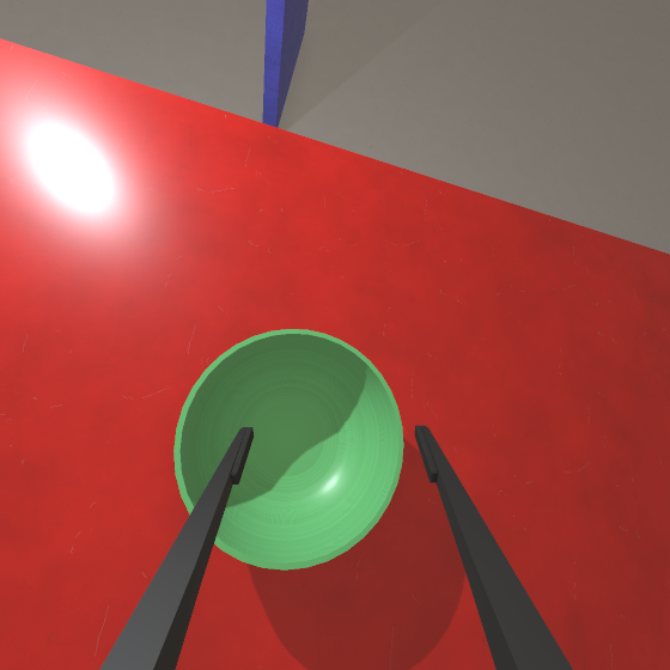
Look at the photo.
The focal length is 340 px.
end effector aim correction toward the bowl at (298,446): left 0.02 meters, then down 0.07 meters
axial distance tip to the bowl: 0.06 meters
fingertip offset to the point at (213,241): left 0.09 meters, then up 0.06 meters, then forward 0.15 meters
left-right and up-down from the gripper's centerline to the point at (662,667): right 0.24 meters, then down 0.23 meters
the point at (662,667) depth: 0.25 meters
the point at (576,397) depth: 0.30 meters
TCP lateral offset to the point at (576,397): right 0.21 meters
